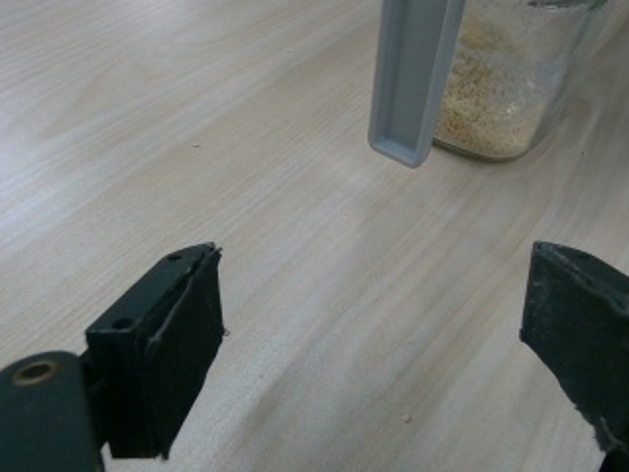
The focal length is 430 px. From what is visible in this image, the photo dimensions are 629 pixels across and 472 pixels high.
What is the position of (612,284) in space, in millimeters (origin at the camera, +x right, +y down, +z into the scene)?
(51, 8, 70)

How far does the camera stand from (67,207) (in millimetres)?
174

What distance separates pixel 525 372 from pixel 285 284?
0.265 ft

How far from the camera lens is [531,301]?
89mm

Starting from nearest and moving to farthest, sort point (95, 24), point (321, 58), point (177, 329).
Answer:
point (177, 329) < point (321, 58) < point (95, 24)

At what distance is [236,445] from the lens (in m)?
0.118

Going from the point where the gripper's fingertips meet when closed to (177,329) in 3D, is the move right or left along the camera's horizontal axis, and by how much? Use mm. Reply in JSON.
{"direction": "left", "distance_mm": 40}

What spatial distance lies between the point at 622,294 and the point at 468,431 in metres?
0.067

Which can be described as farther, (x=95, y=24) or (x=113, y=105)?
(x=95, y=24)

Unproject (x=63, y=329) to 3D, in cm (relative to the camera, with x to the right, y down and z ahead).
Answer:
(-8.1, 3.0, 14.2)

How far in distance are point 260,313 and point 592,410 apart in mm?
97

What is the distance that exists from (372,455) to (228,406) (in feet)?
0.141

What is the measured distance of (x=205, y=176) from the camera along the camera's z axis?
0.592 feet

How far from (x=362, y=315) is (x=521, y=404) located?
0.053m

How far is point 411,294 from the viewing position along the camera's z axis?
0.468ft

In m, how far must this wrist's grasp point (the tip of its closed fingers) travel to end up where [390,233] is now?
0.048

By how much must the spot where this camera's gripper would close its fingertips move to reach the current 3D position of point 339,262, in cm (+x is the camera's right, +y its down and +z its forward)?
(-0.8, 0.2, 3.9)

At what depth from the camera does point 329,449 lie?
116 millimetres

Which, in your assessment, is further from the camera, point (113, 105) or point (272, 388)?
point (113, 105)

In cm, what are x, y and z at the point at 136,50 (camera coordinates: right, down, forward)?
(-9.8, -10.3, 24.2)

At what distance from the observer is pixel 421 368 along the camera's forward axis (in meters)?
0.127

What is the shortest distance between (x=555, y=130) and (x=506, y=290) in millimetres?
92

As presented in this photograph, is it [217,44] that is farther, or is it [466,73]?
[217,44]

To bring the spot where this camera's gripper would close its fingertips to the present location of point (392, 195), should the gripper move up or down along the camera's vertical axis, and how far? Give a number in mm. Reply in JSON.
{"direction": "up", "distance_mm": 24}

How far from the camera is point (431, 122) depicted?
0.133 m

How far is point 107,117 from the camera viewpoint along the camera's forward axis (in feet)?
0.680

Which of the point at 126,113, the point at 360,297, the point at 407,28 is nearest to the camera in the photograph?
the point at 407,28
